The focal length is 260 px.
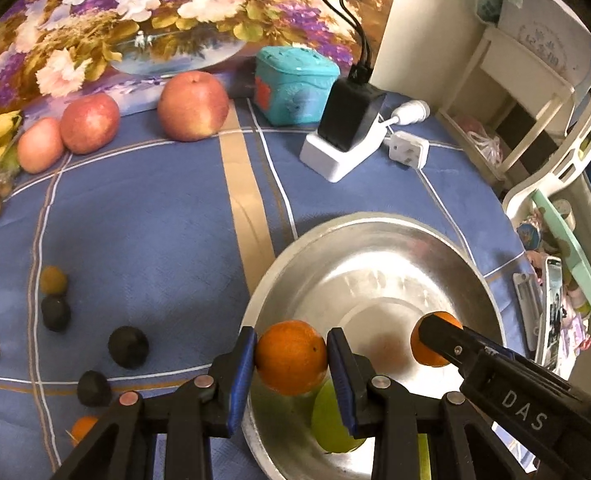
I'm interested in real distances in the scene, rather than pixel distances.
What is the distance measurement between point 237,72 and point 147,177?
0.185 meters

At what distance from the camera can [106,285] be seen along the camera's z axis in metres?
0.149

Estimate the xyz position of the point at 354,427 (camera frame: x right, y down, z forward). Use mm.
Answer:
(18, 53, 57)

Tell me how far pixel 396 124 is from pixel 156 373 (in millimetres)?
428

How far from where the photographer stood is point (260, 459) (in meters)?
0.095

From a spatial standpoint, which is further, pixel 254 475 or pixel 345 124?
pixel 345 124

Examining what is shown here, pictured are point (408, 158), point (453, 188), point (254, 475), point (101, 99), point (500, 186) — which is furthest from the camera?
point (500, 186)

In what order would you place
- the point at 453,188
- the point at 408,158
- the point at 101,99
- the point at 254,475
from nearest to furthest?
the point at 254,475 < the point at 101,99 < the point at 408,158 < the point at 453,188

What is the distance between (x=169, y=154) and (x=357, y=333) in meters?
0.237

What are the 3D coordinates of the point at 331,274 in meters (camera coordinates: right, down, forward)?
(0.027, 0.026, 0.190)

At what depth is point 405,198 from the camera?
0.264 m

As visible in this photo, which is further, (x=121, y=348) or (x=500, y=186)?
(x=500, y=186)

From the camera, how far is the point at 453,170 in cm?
33.4

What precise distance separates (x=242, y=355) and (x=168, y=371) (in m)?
0.088

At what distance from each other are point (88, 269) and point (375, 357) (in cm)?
23.5

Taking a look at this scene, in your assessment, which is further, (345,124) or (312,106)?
(312,106)

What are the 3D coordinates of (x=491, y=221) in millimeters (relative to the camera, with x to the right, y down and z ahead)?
(293, -36, 297)

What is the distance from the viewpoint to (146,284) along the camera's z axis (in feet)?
0.516

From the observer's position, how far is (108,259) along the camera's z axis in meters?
0.159

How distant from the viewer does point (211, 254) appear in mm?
178

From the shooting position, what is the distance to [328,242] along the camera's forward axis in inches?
7.06

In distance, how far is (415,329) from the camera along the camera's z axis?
153 mm

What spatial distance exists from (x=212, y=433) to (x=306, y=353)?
53mm
